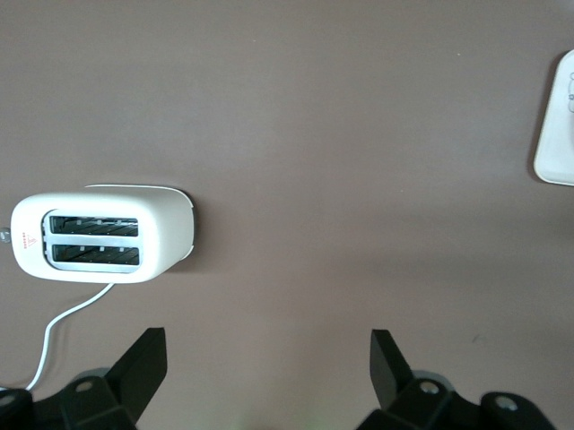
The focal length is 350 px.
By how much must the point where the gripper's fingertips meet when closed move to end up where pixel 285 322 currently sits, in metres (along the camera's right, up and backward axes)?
(0.002, -0.136, -0.498)

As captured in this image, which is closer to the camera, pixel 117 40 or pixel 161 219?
pixel 161 219

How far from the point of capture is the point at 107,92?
0.61 m

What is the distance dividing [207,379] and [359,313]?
1.074 feet

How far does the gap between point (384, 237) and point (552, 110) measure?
0.35 metres

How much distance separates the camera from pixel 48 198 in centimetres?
48.2

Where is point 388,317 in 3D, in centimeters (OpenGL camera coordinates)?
(18.6, -18.6, -65.3)

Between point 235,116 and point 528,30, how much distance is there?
0.51 meters

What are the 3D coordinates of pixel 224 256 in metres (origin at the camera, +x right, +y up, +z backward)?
(-0.121, -0.070, -0.647)

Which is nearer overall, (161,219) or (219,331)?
(161,219)

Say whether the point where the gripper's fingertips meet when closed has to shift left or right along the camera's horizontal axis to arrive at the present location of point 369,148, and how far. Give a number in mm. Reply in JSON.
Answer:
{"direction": "right", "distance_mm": 151}

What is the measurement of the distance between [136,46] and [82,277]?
0.40 meters

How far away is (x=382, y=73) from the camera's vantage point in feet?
1.93

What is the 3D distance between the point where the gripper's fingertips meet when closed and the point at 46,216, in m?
0.46

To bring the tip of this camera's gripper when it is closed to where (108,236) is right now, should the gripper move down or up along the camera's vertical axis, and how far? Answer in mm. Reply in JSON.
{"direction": "up", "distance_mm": 36}

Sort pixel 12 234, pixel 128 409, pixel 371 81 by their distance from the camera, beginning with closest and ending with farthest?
pixel 128 409 → pixel 12 234 → pixel 371 81

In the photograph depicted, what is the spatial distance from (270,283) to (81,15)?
57.4 centimetres

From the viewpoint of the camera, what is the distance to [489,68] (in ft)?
1.91

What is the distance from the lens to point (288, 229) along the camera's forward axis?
63.5 cm

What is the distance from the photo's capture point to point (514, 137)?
0.60 meters

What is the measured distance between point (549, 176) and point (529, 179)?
0.03m

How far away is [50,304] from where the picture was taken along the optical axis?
673 millimetres

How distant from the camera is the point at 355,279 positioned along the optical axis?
2.113 ft

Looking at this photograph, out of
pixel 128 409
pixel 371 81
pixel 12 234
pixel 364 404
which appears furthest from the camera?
pixel 364 404

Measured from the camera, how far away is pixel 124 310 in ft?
2.20

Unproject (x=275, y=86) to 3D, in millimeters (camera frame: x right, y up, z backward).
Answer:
(-24, 229, -598)
